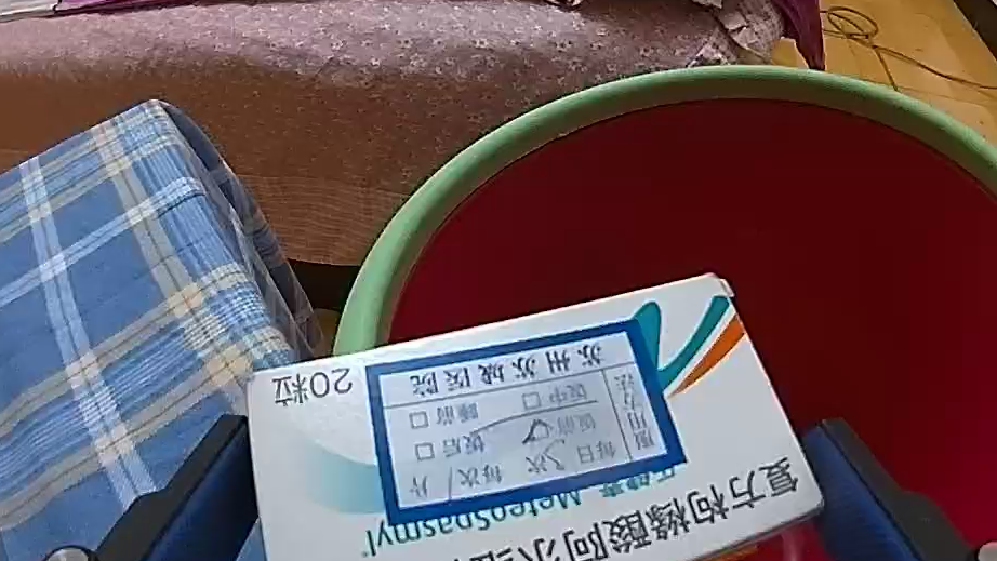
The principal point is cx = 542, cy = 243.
1. If the camera's axes are x right, y down, z forward, what are the coordinates of the blue-framed label relative to the camera, in cm?
0.0, 3.7, 9.8
